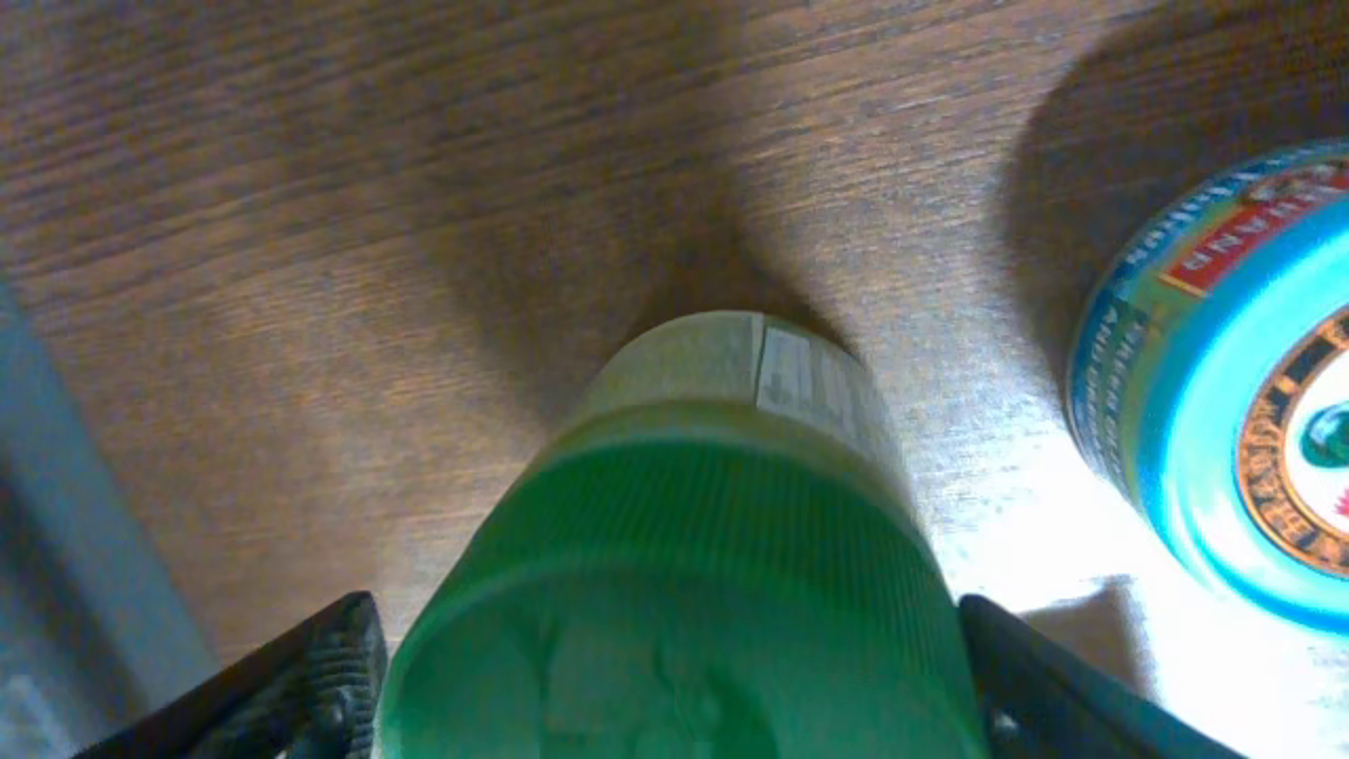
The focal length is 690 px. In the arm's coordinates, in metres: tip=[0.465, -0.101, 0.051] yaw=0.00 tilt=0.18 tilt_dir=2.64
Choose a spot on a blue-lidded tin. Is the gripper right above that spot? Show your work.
Blue-lidded tin: at (1210, 355)
Where the gripper would land: (711, 450)
Gap right in the picture ~ 0.072 m
Gap up in the picture ~ 0.036 m
Picture right, in the arm's axes = (cos(yaw), sin(yaw)) = (cos(0.00), sin(0.00)) = (1.000, 0.000)
Picture up, in the arm's axes = (-sin(yaw), cos(yaw)) = (0.000, 1.000)
Move = gap right * picture right + gap up * picture up = 0.072 * (1.000, 0.000) + 0.036 * (0.000, 1.000) = (0.072, 0.036) m
Target = tip + move = (0.465, -0.101) + (0.072, 0.036) = (0.537, -0.065) m
Distance to move = sqrt(0.072**2 + 0.036**2) = 0.080 m
Lined up (within 0.02 m)? 0.080 >= 0.02, so no
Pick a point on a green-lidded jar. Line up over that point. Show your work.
Green-lidded jar: at (690, 608)
Where the gripper would land: (711, 450)
Gap right in the picture ~ 0.007 m (measured in the arm's xy plane; from this camera angle, the point appears left of the landing spot)
Gap up in the picture ~ 0.024 m (measured in the arm's xy plane; from this camera angle, the point appears below the landing spot)
Picture right, in the arm's axes = (cos(yaw), sin(yaw)) = (cos(0.00), sin(0.00)) = (1.000, 0.000)
Picture up, in the arm's axes = (-sin(yaw), cos(yaw)) = (0.000, 1.000)
Move = gap right * picture right + gap up * picture up = 0.007 * (1.000, 0.000) + 0.024 * (0.000, 1.000) = (0.007, 0.024) m
Target = tip + move = (0.465, -0.101) + (0.007, 0.024) = (0.472, -0.077) m
Distance to move = sqrt(0.007**2 + 0.024**2) = 0.025 m
Lined up before the move (within 0.02 m)? 0.025 >= 0.02, so no
